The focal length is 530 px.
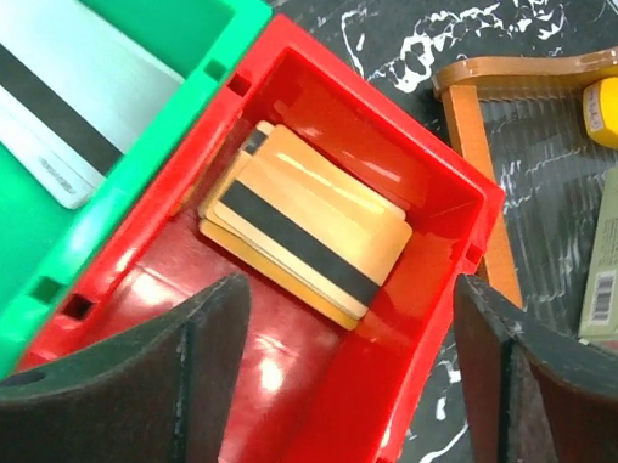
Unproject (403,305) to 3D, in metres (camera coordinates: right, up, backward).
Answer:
(0.041, -0.032, -0.227)

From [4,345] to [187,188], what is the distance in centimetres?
6.8

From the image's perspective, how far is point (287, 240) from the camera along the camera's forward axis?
241mm

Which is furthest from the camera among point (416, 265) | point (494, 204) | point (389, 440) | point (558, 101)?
point (558, 101)

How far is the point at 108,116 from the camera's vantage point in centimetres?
23.9

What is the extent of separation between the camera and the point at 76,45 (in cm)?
23.9

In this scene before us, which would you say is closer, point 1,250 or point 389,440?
point 389,440

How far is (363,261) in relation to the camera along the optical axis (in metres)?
0.252

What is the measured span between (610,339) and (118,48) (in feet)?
0.940

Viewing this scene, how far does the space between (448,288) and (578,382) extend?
5.49 inches

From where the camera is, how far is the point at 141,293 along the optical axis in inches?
9.40

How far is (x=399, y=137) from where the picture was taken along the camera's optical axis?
21.2 cm

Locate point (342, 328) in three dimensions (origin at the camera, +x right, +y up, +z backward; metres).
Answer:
(0.018, -0.049, -0.265)

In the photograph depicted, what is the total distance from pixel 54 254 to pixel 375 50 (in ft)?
0.691

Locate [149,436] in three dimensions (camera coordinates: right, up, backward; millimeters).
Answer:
(-26, -34, -91)

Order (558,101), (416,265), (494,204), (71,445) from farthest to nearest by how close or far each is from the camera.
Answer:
(558,101), (416,265), (494,204), (71,445)

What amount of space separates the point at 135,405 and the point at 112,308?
0.511 feet

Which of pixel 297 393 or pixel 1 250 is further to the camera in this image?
pixel 297 393

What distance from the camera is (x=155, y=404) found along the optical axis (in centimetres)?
9.3

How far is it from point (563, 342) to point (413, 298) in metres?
0.136

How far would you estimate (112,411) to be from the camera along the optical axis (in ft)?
0.259

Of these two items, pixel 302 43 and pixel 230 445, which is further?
pixel 230 445

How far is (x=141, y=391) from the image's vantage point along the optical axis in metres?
0.088
